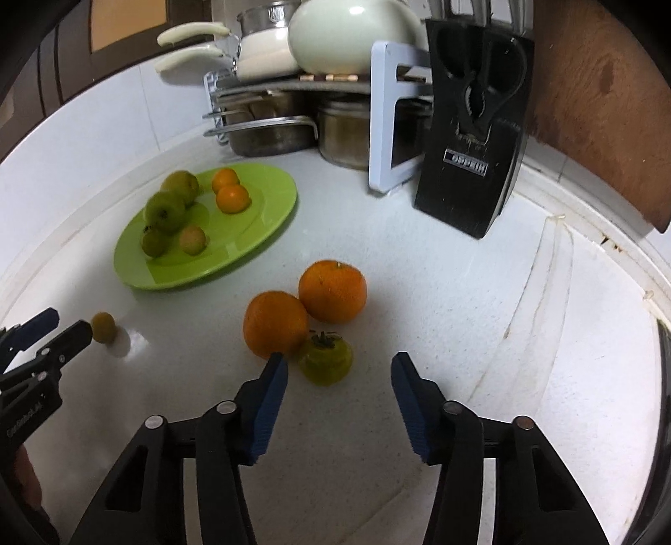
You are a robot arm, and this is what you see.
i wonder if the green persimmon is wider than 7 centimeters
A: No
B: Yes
A
